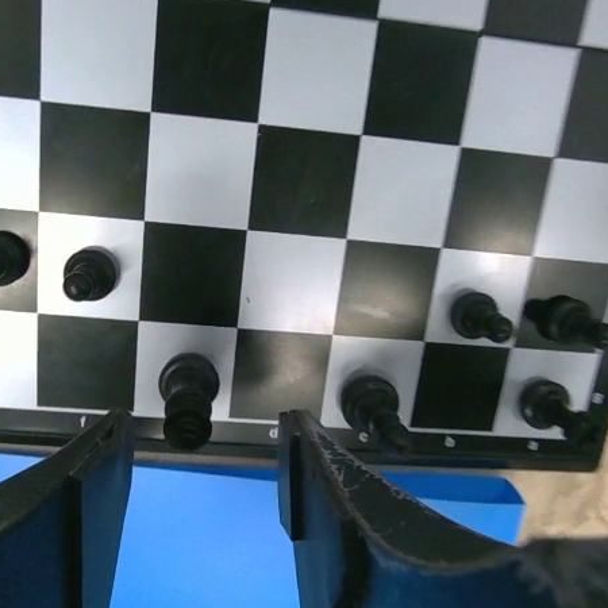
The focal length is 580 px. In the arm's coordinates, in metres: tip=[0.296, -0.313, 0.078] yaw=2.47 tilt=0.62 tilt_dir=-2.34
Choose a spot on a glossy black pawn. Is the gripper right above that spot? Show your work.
Glossy black pawn: at (189, 378)
Where the gripper would land: (211, 401)
Offset right in the picture ~ -0.006 m
Offset up in the picture ~ 0.001 m
Picture right, in the arm's axes = (cos(yaw), sin(yaw)) = (cos(2.47), sin(2.47)) = (-0.783, 0.622)
Picture up, in the arm's axes = (-sin(yaw), cos(yaw)) = (-0.622, -0.783)
Move = offset right * picture right + offset up * picture up = -0.006 * (-0.783, 0.622) + 0.001 * (-0.622, -0.783) = (0.004, -0.005) m
Goal = tip + move = (0.296, -0.313) + (0.004, -0.005) = (0.300, -0.318) m
Distance to move = sqrt(0.004**2 + (-0.005)**2) = 0.006 m
Lined up (within 0.02 m)? 0.006 < 0.02, so yes
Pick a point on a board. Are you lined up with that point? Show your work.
Board: at (333, 160)
Where the gripper would land: (211, 401)
Offset right in the picture ~ 0.038 m
Offset up in the picture ~ 0.068 m
Picture right, in the arm's axes = (cos(yaw), sin(yaw)) = (cos(2.47), sin(2.47)) = (-0.783, 0.622)
Picture up, in the arm's axes = (-sin(yaw), cos(yaw)) = (-0.622, -0.783)
Move = offset right * picture right + offset up * picture up = 0.038 * (-0.783, 0.622) + 0.068 * (-0.622, -0.783) = (-0.072, -0.030) m
Goal = tip + move = (0.296, -0.313) + (-0.072, -0.030) = (0.224, -0.343) m
Distance to move = sqrt((-0.072)**2 + (-0.030)**2) = 0.078 m
Lined up (within 0.02 m)? 0.078 >= 0.02, so no
